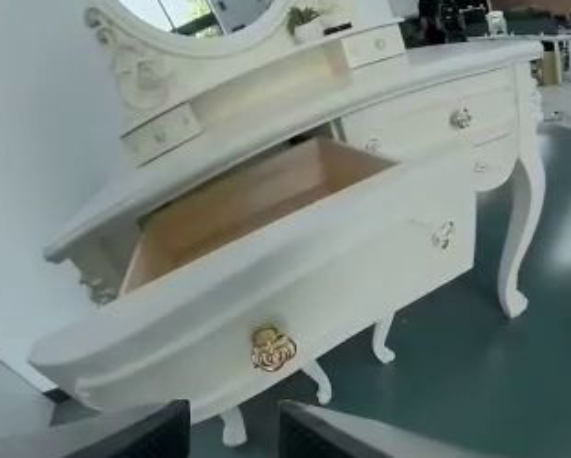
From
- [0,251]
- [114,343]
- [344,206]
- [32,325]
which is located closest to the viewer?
[114,343]

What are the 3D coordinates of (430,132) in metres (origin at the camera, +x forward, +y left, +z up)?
(0.424, -0.234, 0.155)

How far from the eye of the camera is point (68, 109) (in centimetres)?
57.8

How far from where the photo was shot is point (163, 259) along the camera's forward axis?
0.392m

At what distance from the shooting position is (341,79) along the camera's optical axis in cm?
52.9

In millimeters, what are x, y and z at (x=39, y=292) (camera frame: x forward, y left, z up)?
(721, 860, -205)

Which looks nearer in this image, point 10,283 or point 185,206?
point 185,206

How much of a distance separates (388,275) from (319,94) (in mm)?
338

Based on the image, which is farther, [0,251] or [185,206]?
[0,251]

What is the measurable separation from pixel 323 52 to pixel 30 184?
0.893 meters

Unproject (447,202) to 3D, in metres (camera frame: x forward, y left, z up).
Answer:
(0.197, -0.120, 0.021)

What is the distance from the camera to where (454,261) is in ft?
0.719

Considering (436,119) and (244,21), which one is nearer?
(436,119)

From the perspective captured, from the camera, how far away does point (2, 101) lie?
49.4 cm

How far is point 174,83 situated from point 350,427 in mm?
752

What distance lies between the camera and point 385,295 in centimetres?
21.0

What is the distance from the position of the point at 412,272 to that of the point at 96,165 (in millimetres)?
796

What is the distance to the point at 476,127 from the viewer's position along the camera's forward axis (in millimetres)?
425

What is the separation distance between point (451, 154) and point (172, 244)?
1.304ft

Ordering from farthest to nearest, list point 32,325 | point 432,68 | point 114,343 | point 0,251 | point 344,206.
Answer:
point 32,325
point 0,251
point 432,68
point 344,206
point 114,343

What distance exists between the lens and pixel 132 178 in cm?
47.1

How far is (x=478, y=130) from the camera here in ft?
1.403

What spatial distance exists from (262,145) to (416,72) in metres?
0.259
